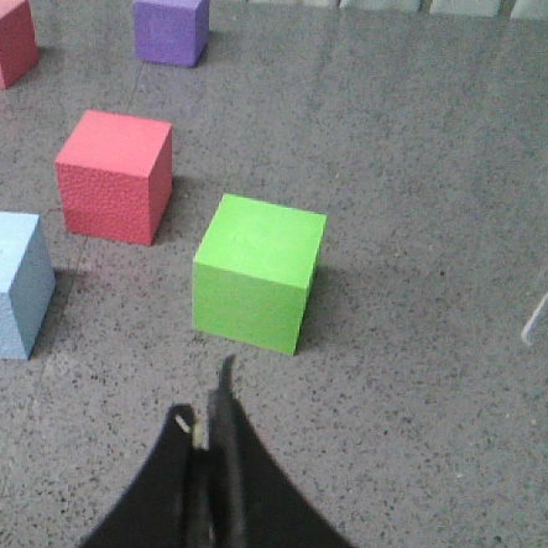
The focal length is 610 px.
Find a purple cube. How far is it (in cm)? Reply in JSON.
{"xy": [172, 27], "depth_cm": 55.3}
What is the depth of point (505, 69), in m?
0.59
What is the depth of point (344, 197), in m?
0.45
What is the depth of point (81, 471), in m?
0.30
